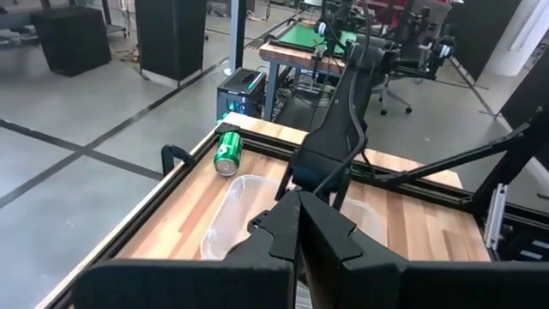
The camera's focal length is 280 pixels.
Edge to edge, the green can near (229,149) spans 60 millimetres.
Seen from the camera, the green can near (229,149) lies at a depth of 714 millimetres.
